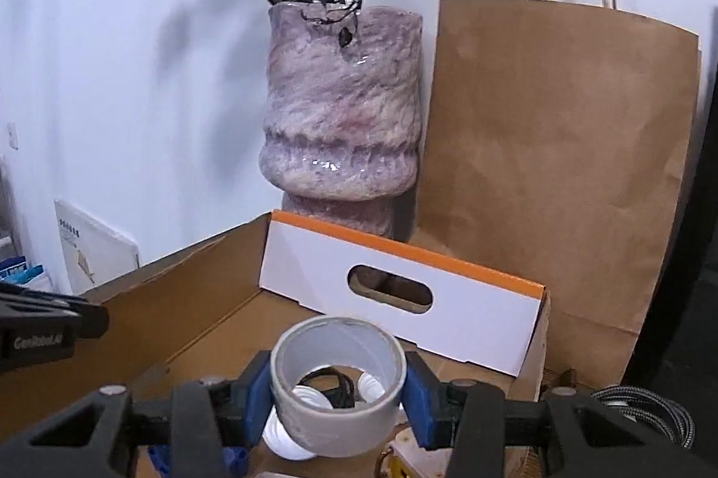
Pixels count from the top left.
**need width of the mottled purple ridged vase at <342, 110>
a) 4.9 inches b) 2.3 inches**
a

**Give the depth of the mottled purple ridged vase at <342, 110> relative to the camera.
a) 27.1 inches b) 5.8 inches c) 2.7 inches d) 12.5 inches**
d

